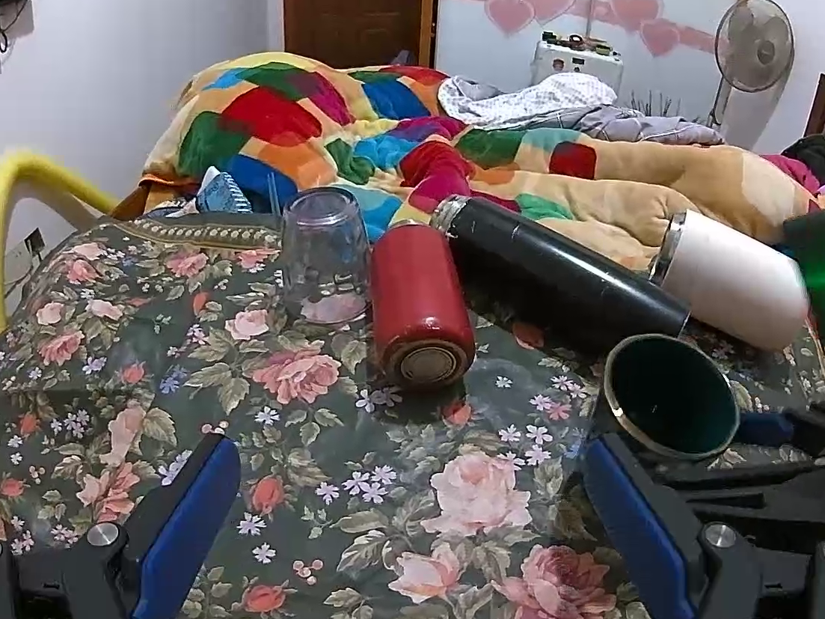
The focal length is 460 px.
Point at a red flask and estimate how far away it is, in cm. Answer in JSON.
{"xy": [421, 319], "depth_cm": 26.5}
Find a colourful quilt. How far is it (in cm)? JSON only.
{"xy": [292, 123], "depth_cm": 71.4}
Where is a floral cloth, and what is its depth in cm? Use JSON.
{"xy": [413, 606], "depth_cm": 19.5}
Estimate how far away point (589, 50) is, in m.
1.582
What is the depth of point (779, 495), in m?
0.095
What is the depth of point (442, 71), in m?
1.980
